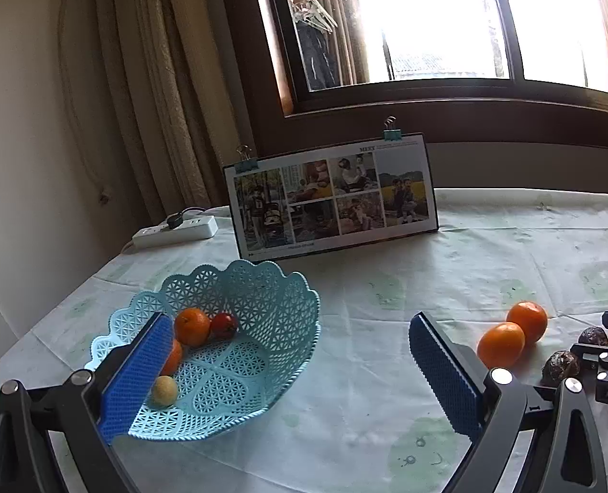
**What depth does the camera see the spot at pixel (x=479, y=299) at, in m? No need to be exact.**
It's about 0.26 metres away.

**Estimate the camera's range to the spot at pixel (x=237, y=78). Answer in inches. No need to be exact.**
It's about 30 inches away.

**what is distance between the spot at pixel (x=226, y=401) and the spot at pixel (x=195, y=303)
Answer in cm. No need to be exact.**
13 centimetres or so.

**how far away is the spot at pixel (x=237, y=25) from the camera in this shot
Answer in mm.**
It's roughly 670 millimetres from the lens.

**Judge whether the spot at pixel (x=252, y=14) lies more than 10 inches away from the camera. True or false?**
true

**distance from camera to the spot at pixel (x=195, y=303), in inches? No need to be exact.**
I'd estimate 12 inches.

